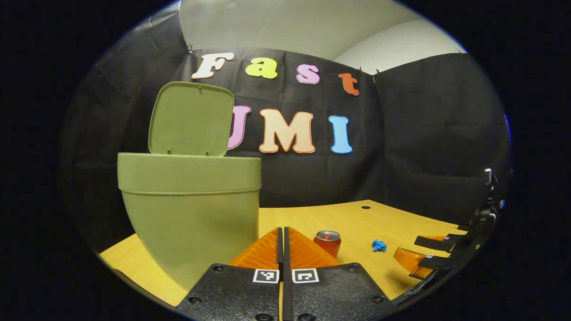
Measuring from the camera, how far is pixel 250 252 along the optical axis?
9.3cm

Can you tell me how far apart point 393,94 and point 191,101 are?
1.282 meters

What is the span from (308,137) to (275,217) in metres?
0.542

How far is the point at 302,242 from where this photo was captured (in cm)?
11.1

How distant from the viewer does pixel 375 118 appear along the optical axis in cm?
97.6

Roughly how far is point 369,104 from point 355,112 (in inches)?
7.43

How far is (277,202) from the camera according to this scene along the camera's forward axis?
0.823 meters

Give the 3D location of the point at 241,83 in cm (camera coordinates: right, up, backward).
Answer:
(-27.2, 53.8, -79.1)

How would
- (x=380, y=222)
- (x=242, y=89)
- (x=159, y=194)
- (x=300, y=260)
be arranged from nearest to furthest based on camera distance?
(x=300, y=260), (x=159, y=194), (x=380, y=222), (x=242, y=89)

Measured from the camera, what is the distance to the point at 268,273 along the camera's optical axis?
0.062 meters

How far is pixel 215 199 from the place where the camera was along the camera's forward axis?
14.9 cm

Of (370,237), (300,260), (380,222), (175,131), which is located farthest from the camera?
(380,222)

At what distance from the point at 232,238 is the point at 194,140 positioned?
24.1cm

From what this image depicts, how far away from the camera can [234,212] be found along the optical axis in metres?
0.165

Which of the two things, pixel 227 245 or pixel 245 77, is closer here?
pixel 227 245

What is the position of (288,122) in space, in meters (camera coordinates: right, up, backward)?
(0.016, 0.254, -0.858)

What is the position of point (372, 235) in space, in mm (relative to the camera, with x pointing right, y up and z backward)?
(317, -309, -418)

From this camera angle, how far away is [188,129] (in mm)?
268

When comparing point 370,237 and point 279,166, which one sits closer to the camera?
point 370,237

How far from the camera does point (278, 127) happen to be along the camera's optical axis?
844 mm

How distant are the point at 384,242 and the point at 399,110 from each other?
1.003 m

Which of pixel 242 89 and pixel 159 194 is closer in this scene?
pixel 159 194

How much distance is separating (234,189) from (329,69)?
4.023ft
